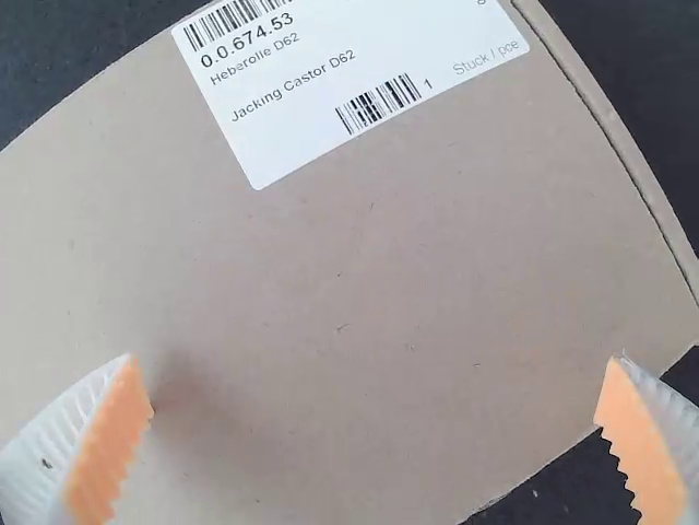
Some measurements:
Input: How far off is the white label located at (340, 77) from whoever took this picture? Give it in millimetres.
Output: About 122 mm
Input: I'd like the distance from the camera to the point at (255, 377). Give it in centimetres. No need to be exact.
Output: About 12 cm
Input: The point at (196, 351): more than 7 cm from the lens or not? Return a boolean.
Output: True
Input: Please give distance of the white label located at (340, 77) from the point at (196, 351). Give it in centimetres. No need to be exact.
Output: About 6 cm
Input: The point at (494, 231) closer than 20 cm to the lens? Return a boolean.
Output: True
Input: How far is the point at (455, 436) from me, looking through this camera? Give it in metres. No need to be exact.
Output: About 0.12 m
